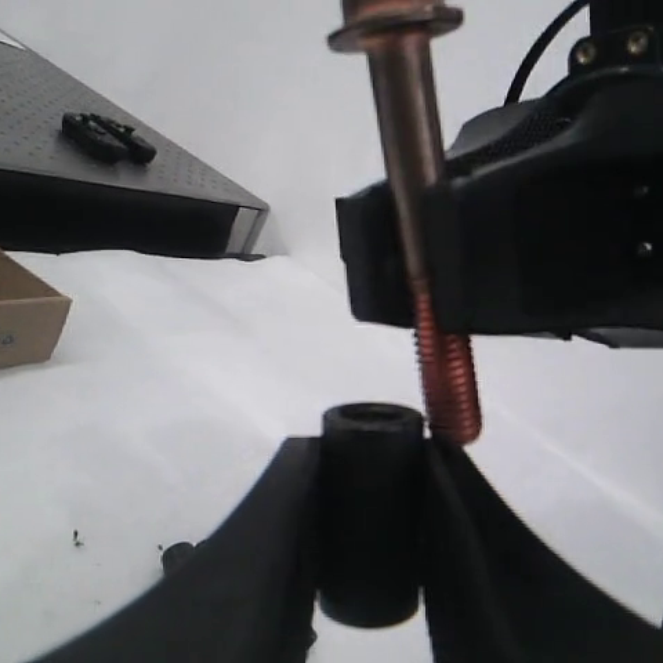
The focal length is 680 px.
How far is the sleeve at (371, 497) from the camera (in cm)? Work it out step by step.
True span ≈ 3.4 cm
Endpoints: (371, 404), (371, 627)
Apparent span = 627 - 404 = 223 px
Depth = focal length · true span / apparent span = 680 · 3.4 / 223 = 10.4 cm
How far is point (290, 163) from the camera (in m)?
0.94
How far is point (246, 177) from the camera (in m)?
0.98
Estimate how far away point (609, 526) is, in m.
0.65
